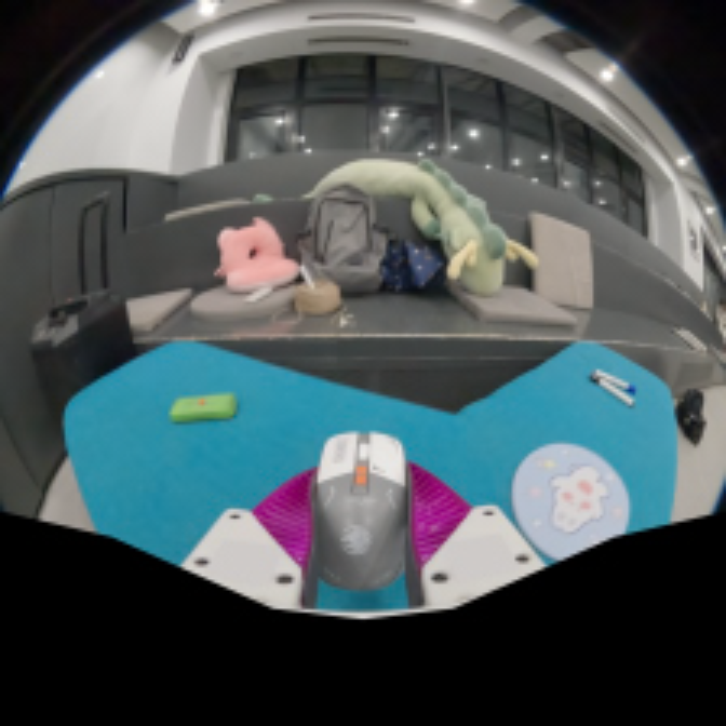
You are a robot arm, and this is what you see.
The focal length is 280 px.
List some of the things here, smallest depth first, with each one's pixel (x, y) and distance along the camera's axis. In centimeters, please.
round blue mouse pad: [565, 497], 24.2 cm
green case: [212, 406], 38.0 cm
gray seat cushion: [147, 312], 80.0 cm
gray seat cushion: [218, 303], 86.3 cm
green dragon plush toy: [478, 251], 88.1 cm
gray seat cushion: [510, 306], 91.2 cm
gray backpack: [341, 241], 98.3 cm
dark blue bag: [406, 267], 104.8 cm
pink plush pillow: [254, 257], 105.2 cm
gray seat cushion: [562, 251], 110.9 cm

